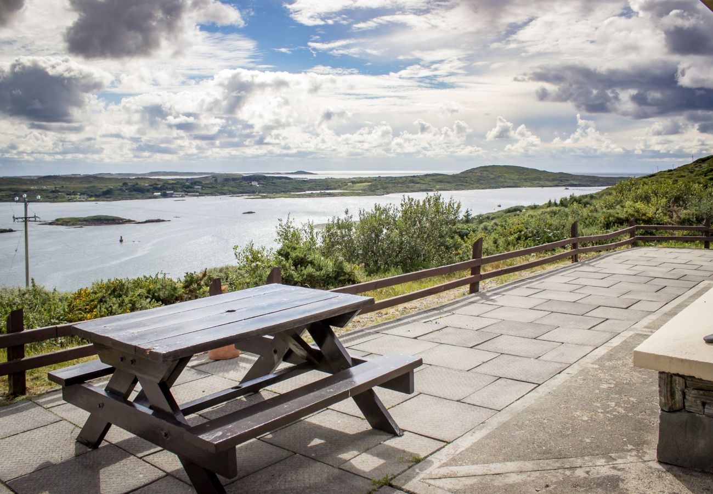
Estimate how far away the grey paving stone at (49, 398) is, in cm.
403.9
